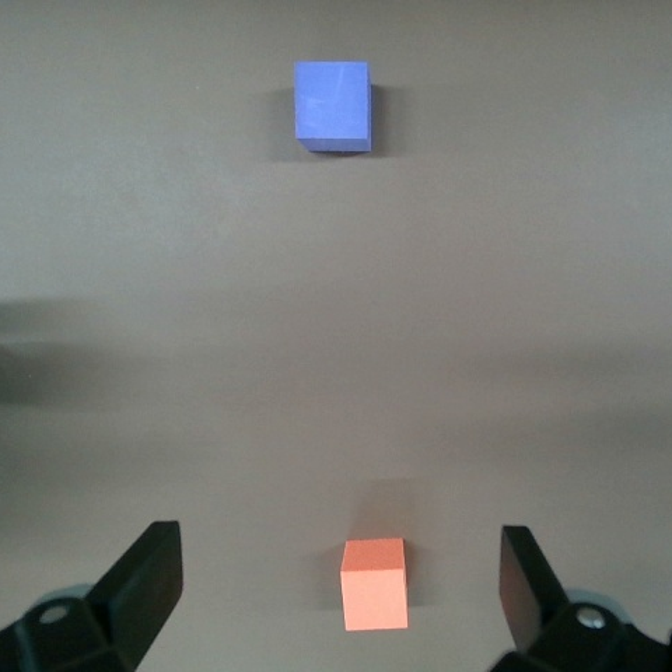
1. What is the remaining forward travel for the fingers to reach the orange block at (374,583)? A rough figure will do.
Approx. 33 cm.
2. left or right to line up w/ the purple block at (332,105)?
The answer is left.
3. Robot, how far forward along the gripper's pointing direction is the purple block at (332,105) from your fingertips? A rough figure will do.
Something like 30 cm.
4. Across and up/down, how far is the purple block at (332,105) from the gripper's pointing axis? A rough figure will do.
Shift 3 cm left and 22 cm up.
